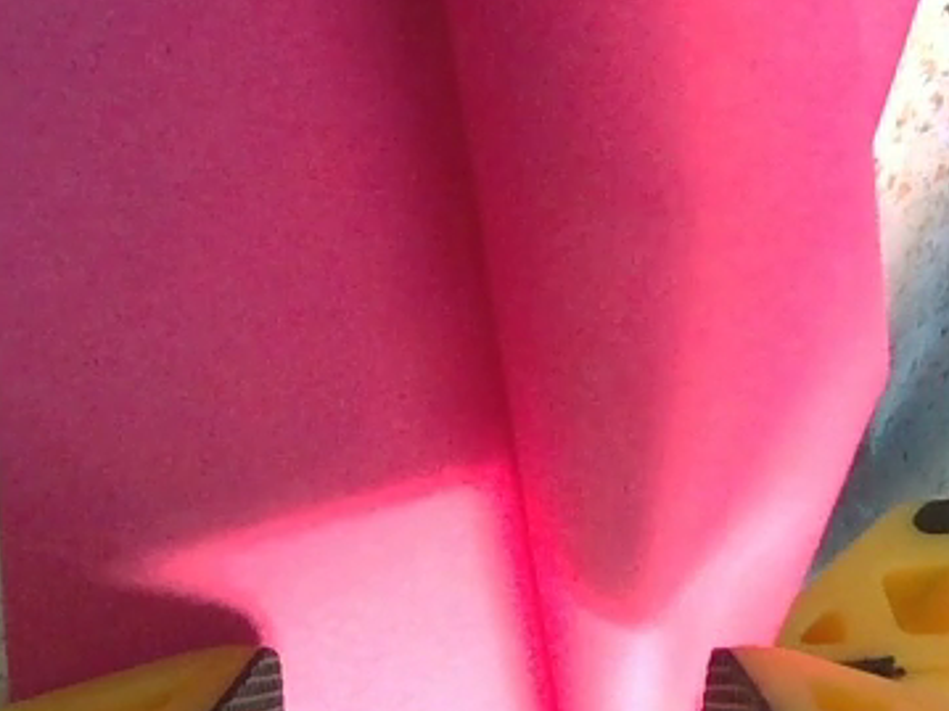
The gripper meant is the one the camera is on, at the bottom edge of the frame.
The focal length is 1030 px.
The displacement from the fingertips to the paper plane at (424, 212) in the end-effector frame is 0.005 metres to the left, 0.043 metres up and 0.010 metres forward.
